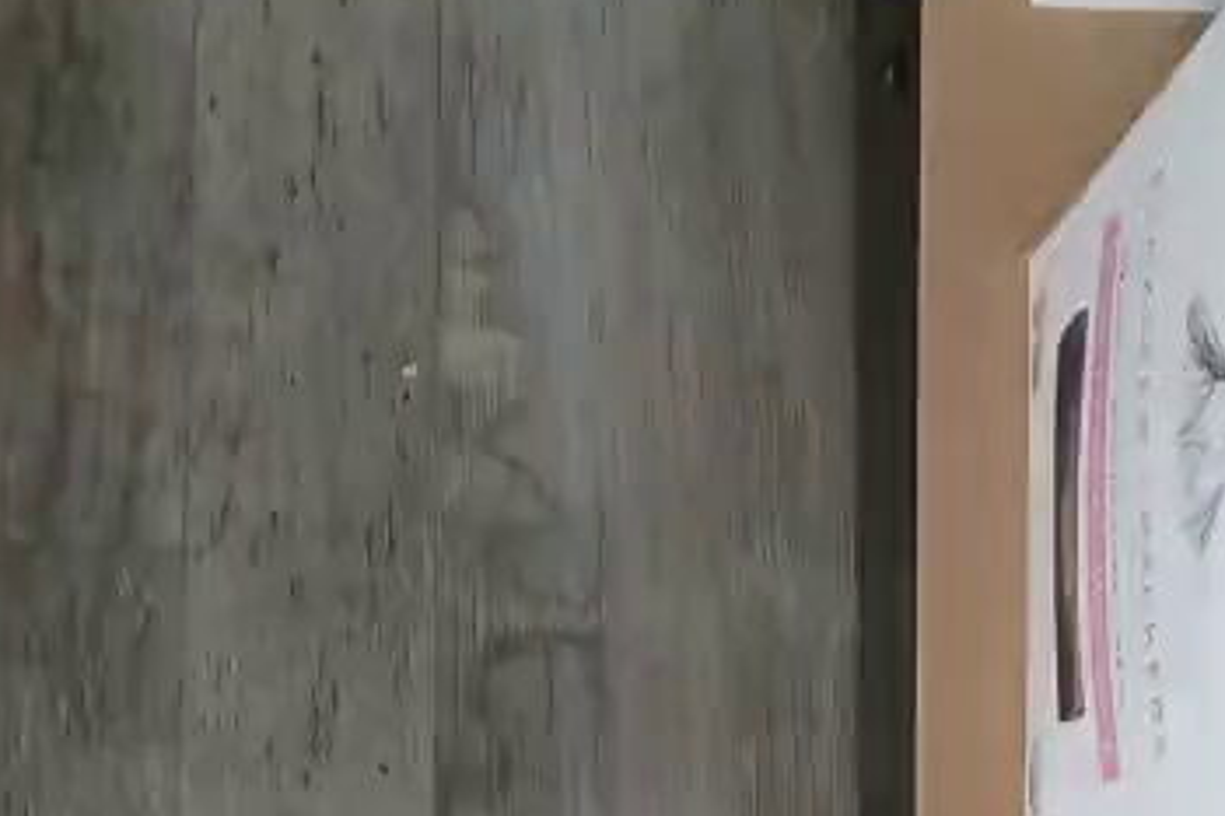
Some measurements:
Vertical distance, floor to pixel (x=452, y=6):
0.0 inches.
